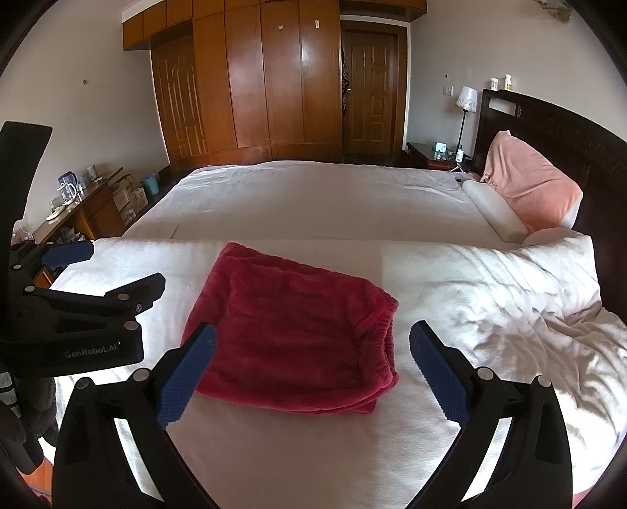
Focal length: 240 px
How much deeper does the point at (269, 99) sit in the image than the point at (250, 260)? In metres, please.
1.72

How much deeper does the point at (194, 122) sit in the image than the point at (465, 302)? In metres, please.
2.32

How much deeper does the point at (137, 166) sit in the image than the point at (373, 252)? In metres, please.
1.90

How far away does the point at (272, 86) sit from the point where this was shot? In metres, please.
2.02

